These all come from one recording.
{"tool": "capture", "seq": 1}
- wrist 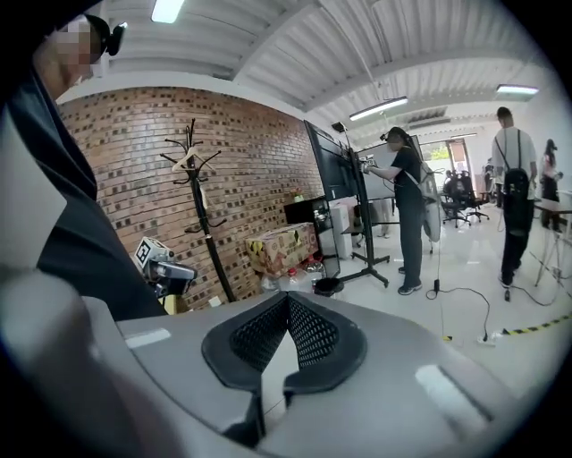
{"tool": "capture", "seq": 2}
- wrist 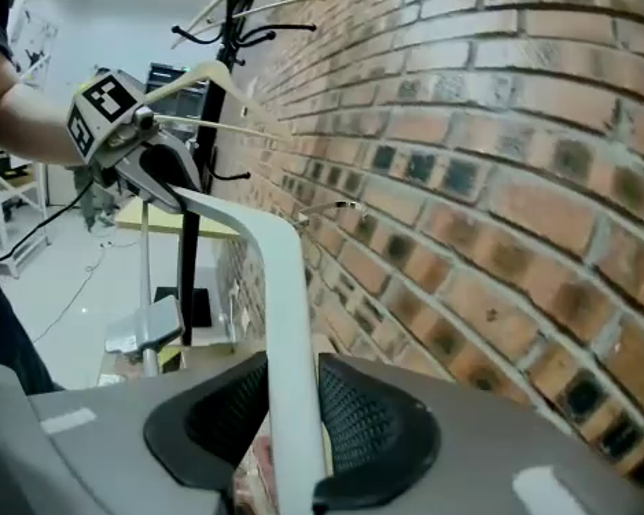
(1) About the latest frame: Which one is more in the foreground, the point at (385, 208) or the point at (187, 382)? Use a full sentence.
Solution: Comparing how far the point at (385, 208) and the point at (187, 382) are from the camera, the nearer is the point at (187, 382).
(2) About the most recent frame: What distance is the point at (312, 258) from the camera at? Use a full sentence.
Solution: The image puts the point at (312, 258) at a depth of 50 cm.
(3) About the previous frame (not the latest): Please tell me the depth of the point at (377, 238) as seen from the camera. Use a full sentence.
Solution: The depth at the point at (377, 238) is 246 cm.
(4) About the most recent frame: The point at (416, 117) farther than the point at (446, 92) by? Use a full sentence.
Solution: The distance from the camera to the point at (416, 117) minus the distance to the point at (446, 92) comes out to 4 cm.
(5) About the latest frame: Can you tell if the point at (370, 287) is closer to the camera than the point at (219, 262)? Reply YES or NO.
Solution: YES
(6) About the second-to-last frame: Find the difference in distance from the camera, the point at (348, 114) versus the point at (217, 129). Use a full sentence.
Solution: How much farther the point at (348, 114) is than the point at (217, 129) from the camera: 152 cm.
